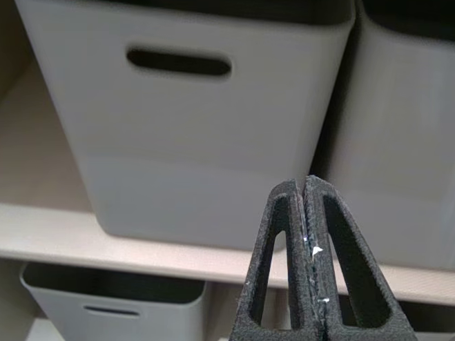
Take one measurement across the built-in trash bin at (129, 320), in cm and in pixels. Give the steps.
True size ≈ 23.6 cm
Edges: (44, 311), (204, 329)
Apparent size = √((204 - 44)² + (329 - 311)²) = 161 px
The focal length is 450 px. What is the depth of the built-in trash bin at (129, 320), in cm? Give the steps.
Depth = focal length · true size / apparent size = 450 · 23.6 / 161 = 66.0 cm
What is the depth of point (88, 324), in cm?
67.6
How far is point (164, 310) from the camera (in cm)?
62.3
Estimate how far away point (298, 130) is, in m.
0.383
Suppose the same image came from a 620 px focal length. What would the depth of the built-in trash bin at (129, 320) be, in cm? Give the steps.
Depth = focal length · true size / apparent size = 620 · 23.6 / 161 = 90.9 cm
